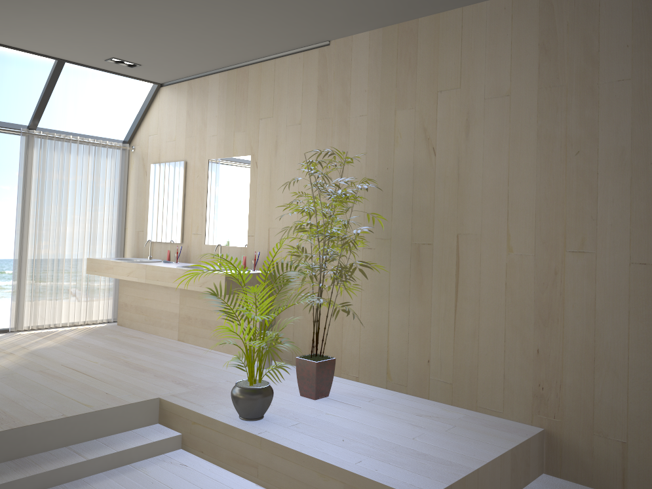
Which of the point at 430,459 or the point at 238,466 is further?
the point at 238,466

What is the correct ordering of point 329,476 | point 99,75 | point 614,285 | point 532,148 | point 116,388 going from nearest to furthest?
point 329,476
point 614,285
point 532,148
point 116,388
point 99,75

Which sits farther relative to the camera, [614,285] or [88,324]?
[88,324]

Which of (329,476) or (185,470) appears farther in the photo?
(185,470)

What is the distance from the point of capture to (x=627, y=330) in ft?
10.8

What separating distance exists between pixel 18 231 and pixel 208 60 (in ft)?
8.64

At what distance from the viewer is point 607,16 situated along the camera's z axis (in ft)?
10.9

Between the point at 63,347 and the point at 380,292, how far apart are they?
10.0 ft

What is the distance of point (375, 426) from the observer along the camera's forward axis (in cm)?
353

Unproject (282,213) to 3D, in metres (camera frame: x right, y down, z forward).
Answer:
(-0.39, -0.28, 5.14)

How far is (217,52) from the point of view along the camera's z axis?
5227 millimetres

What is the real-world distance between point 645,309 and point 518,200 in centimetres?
96

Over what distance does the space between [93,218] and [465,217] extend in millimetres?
4441

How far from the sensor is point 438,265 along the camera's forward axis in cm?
409

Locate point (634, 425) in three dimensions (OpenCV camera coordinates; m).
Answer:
(1.71, 1.00, 3.26)

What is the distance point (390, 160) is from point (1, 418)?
302 cm

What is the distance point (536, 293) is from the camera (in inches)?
143

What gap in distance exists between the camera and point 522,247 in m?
3.68

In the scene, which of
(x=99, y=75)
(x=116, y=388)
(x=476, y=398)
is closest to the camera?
(x=476, y=398)

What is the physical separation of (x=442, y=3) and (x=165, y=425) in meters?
3.41

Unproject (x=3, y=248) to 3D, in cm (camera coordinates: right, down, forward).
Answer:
(-826, 8, 1495)

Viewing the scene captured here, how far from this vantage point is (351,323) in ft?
15.1

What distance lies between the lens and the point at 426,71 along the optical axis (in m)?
4.16
